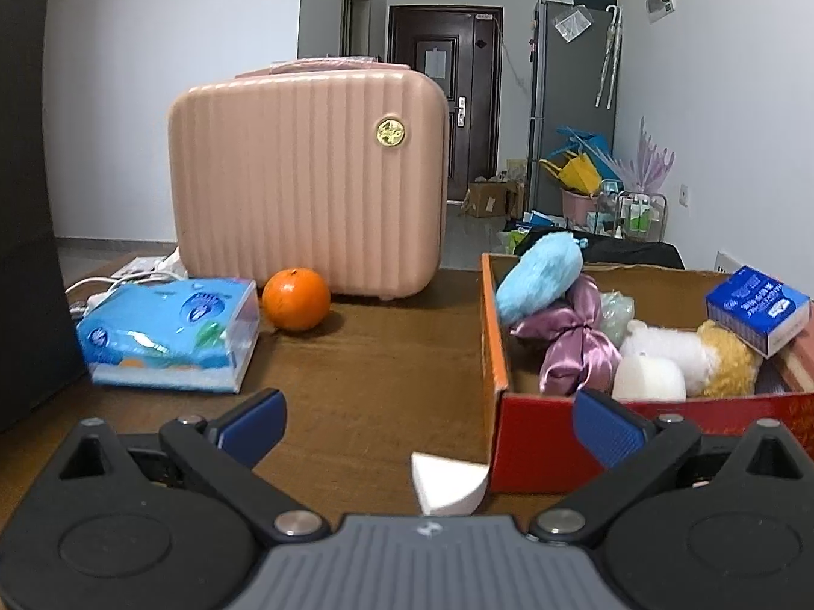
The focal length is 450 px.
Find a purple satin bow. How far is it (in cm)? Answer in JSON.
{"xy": [580, 343], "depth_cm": 30.1}
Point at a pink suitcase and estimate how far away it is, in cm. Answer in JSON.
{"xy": [309, 187], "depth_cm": 42.5}
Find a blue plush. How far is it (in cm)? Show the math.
Pixel: (537, 277)
Endpoints: (519, 259), (556, 300)
Size in the image = sqrt((556 - 519)**2 + (300 - 259)**2) = 55 px
Physical size ~ 4.0 cm
Distance from the camera = focal length * physical size / size in the image = 450 * 4.0 / 55 = 32.7 cm
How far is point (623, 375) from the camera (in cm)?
26.7
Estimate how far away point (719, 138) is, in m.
1.348
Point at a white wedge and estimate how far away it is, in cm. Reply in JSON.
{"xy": [447, 485], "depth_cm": 21.4}
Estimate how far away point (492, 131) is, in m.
4.496
